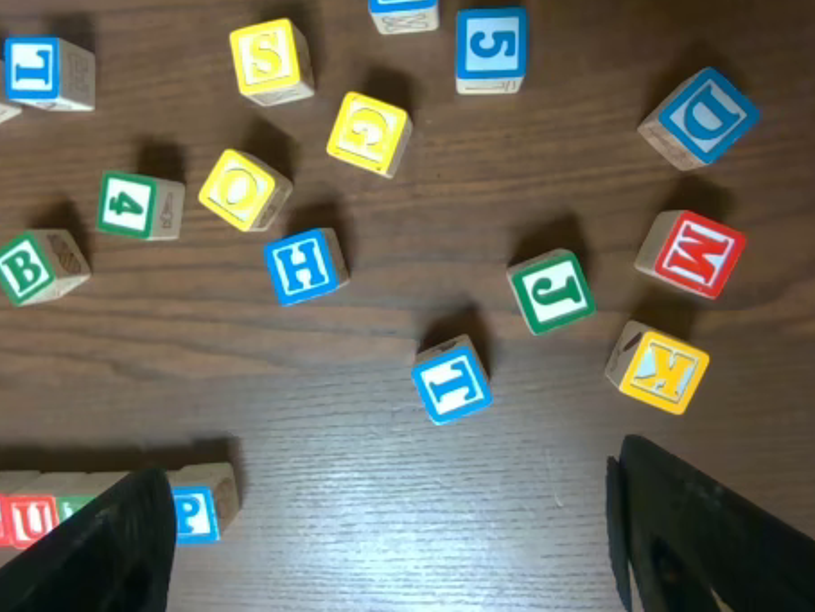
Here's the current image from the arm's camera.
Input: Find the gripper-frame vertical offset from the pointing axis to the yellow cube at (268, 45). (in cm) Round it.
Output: up: 6 centimeters
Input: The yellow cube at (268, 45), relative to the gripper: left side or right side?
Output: left
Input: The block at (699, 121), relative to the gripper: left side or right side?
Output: right
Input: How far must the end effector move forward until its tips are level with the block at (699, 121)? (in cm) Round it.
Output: about 18 centimeters
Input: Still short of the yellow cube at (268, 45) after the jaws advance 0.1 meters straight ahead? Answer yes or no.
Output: yes
